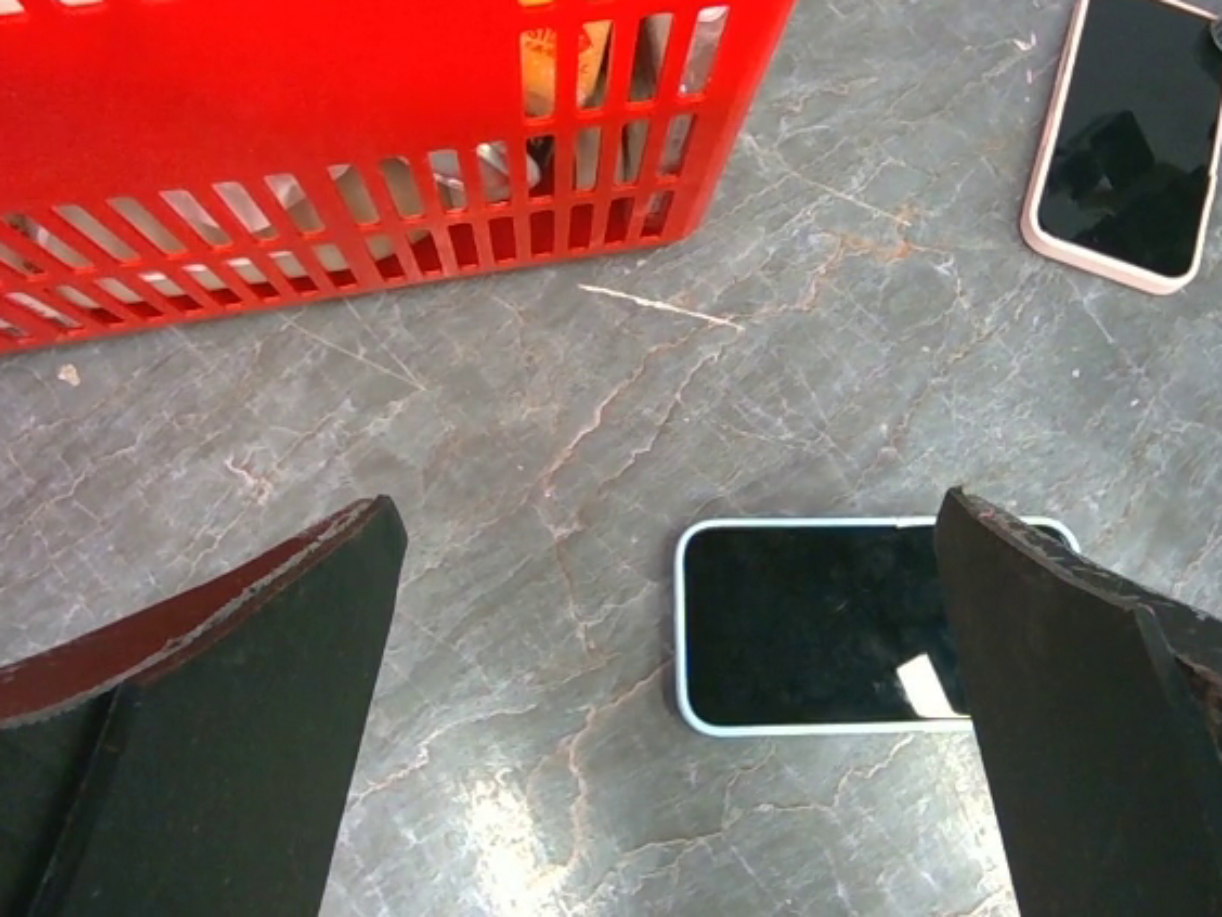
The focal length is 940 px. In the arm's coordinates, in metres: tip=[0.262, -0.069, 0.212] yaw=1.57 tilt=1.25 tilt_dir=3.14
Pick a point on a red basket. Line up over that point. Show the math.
Red basket: at (55, 168)
Going straight down, the gripper lands at: (658, 652)
Gap right in the picture ≈ -0.162 m
Gap up in the picture ≈ 0.109 m
Picture right, in the arm's axes = (cos(yaw), sin(yaw)) = (cos(1.57), sin(1.57)) = (0.001, 1.000)
Picture up, in the arm's axes = (-sin(yaw), cos(yaw)) = (-1.000, 0.001)
Move = gap right × picture right + gap up × picture up = -0.162 × (0.001, 1.000) + 0.109 × (-1.000, 0.001) = (-0.109, -0.162) m
New position = tip + move = (0.262, -0.069) + (-0.109, -0.162) = (0.153, -0.231) m
Distance to move = √((-0.109)² + (-0.162)²) = 0.195 m
Lined up before moving (within 0.02 m)? 0.195 ≥ 0.02, so no
